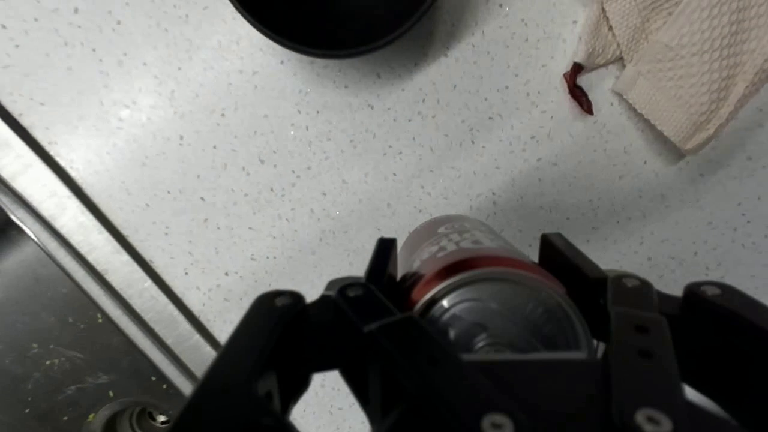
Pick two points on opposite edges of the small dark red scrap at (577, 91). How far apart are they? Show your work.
True size ≈ 3.0 cm
Endpoints: (572, 64), (581, 109)
Size in pixels = √((581 − 572)² + (109 − 64)²) = 46 px
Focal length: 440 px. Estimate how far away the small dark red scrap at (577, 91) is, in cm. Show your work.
Depth = focal length × true size ÷ size in pixels = 440 × 3.0 ÷ 46 = 28.7 cm
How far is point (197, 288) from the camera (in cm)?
30.9
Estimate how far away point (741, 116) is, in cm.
30.1
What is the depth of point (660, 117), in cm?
28.0
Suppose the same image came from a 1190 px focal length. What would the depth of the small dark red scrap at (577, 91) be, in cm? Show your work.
Depth = focal length × true size ÷ size in pixels = 1190 × 3.0 ÷ 46 = 77.6 cm
